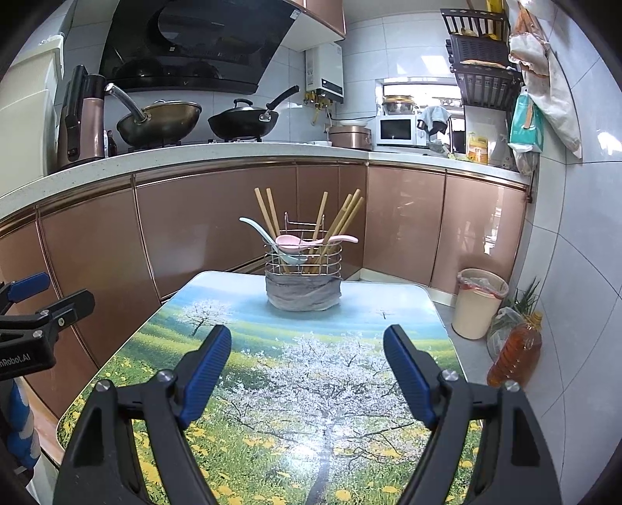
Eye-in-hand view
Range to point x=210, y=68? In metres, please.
0.803 metres.
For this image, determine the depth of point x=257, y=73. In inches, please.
39.0 inches.
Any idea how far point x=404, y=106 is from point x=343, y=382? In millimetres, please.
1897 millimetres.
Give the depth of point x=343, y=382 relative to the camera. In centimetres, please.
30.6 centimetres.
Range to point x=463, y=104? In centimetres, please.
110.8 centimetres.
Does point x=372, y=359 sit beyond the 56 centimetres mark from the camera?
No.
